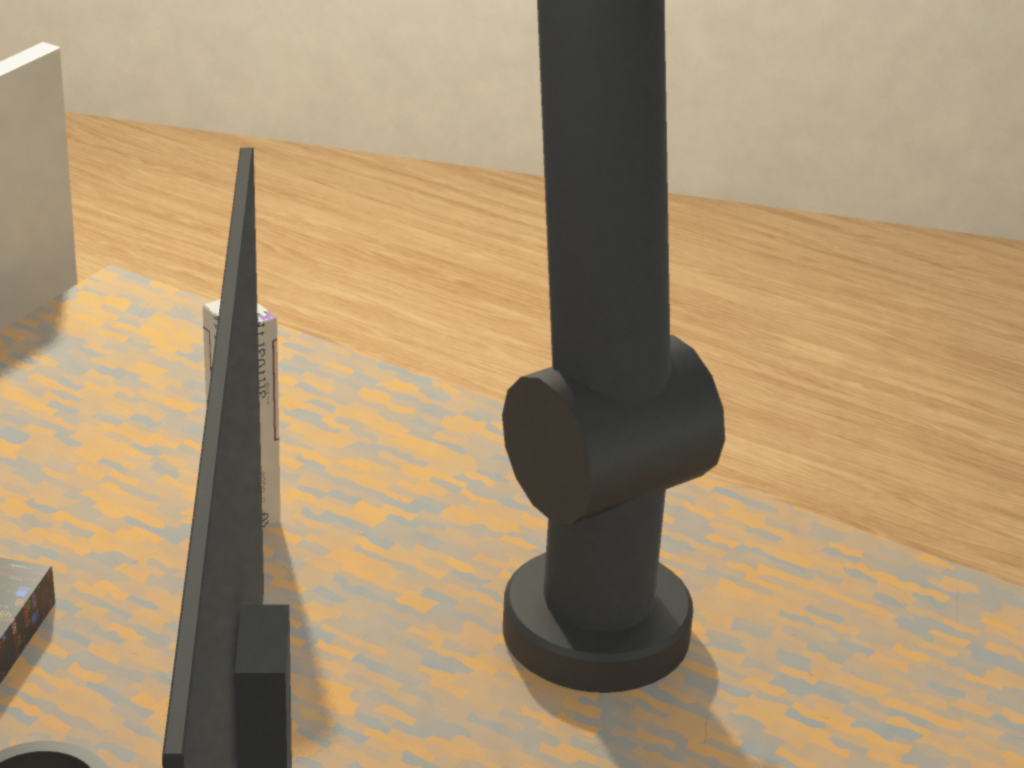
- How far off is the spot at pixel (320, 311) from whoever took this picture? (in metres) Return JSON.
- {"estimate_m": 3.34}
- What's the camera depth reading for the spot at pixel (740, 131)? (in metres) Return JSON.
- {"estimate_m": 3.66}
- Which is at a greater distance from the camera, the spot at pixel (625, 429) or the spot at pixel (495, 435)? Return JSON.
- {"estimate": "spot at pixel (495, 435)"}
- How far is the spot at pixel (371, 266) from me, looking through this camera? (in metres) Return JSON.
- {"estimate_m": 3.47}
